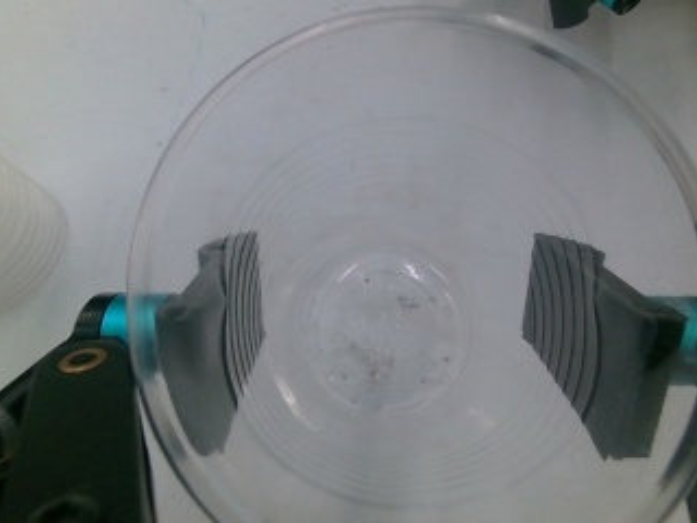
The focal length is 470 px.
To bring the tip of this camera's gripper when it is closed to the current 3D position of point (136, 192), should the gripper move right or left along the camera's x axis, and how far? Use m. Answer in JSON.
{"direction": "left", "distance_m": 0.122}

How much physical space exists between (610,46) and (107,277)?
0.994 ft

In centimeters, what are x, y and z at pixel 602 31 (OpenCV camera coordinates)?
(15.1, -13.6, 27.7)

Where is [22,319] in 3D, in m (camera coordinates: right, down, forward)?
(-0.155, 0.028, 0.225)

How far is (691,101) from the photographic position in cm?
25.4

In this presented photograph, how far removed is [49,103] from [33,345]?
14.4 cm

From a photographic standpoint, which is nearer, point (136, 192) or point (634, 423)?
point (634, 423)

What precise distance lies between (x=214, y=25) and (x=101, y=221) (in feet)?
0.462

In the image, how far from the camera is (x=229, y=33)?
0.287 m

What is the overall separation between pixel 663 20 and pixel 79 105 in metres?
0.347

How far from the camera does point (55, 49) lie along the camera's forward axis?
290 millimetres

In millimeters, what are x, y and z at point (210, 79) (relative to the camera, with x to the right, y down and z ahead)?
(-80, -106, 274)

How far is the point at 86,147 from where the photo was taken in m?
0.261

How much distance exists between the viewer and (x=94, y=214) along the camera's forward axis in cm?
24.4

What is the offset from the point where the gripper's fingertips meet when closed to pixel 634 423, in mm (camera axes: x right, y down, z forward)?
(27, 14, -52)

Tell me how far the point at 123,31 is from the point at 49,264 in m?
0.157

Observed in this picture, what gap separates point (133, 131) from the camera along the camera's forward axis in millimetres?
263

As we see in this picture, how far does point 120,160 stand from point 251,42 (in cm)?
10.4

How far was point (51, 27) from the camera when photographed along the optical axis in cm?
29.7

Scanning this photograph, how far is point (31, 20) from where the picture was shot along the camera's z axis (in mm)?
300

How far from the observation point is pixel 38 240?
0.220m
